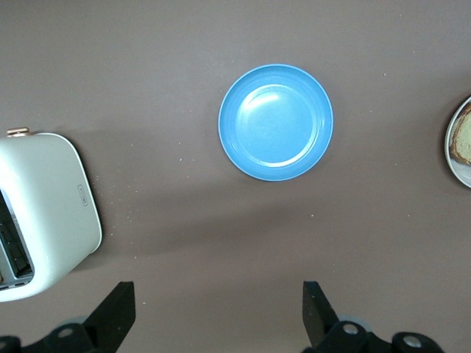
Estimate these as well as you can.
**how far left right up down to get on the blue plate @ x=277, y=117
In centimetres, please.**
That's 7.8 cm to the right and 14.2 cm up.

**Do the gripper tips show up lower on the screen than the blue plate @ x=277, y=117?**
Yes.

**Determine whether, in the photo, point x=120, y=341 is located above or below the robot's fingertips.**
In the photo, point x=120, y=341 is below the robot's fingertips.

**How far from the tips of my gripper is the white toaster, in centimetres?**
33.8 cm in a straight line.

